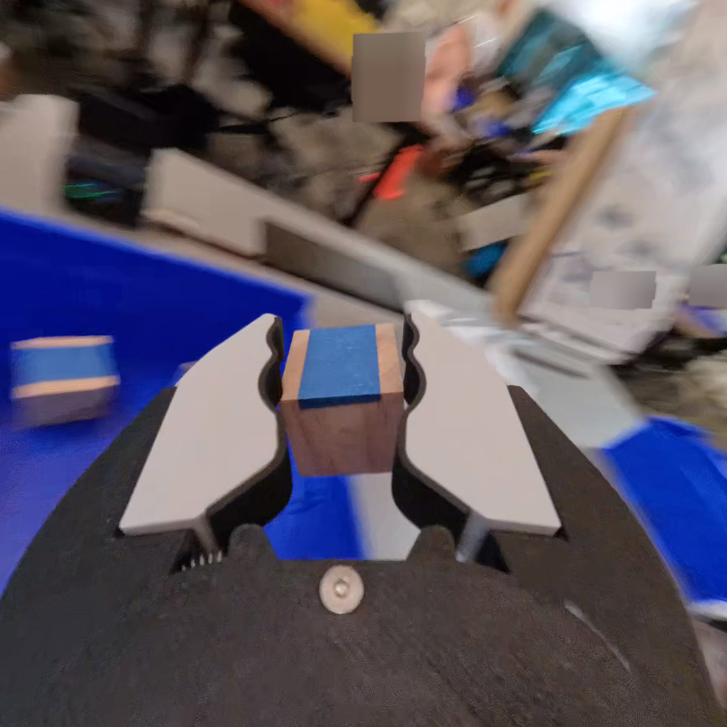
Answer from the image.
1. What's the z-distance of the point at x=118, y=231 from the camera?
33.8 cm
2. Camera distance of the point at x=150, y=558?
5.7 cm
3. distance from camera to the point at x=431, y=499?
7.1 cm
